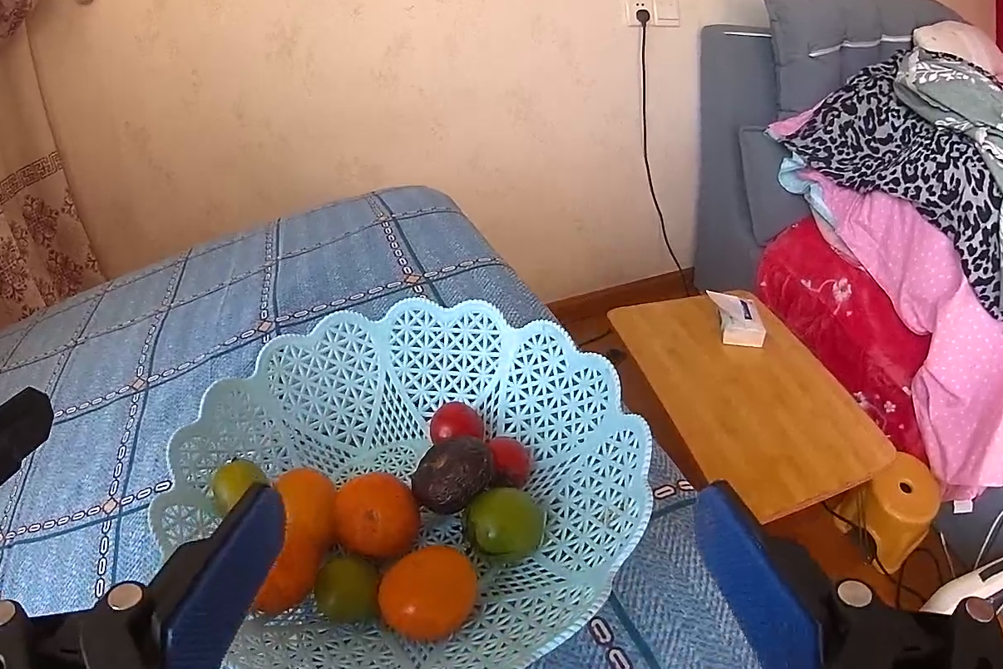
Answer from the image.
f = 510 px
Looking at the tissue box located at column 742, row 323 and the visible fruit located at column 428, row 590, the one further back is the tissue box.
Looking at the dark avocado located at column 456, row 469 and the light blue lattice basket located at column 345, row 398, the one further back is the light blue lattice basket.
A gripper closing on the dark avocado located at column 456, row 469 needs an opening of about 3.9 cm.
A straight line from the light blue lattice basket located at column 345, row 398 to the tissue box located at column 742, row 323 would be 91.2 cm long.
